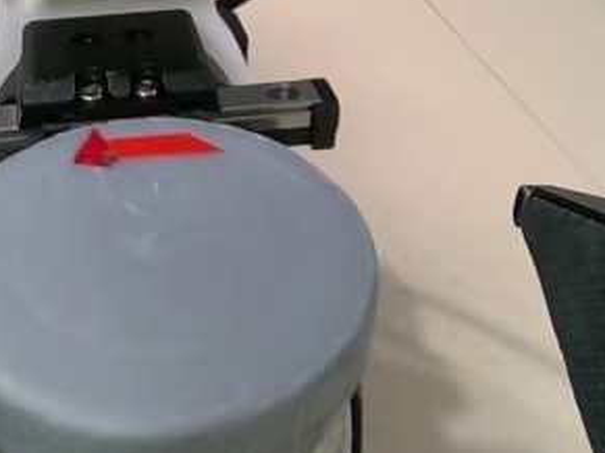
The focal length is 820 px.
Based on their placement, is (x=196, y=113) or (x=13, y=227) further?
(x=196, y=113)

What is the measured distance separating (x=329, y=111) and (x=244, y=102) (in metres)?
0.019

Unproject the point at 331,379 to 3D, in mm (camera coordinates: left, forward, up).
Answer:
(-2, 80, -14)

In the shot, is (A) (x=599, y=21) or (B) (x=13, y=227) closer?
(B) (x=13, y=227)

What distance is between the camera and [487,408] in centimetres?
32.9

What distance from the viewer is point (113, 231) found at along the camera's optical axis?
8.7 cm

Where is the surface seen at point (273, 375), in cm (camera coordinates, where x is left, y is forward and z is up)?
(0.3, 7.6, -1.3)

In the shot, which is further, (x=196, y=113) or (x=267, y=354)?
(x=196, y=113)

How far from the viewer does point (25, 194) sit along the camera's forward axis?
91 millimetres

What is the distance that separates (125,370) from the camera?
7.4 cm

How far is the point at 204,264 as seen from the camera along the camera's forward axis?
3.36 inches

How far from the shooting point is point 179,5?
160mm

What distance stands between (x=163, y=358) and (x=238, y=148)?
3.4cm

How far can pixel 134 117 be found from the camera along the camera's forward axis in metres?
0.142

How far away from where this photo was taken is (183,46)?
151 mm

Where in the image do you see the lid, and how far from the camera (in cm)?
(148, 244), 8.6 cm

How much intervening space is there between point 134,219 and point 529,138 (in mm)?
395
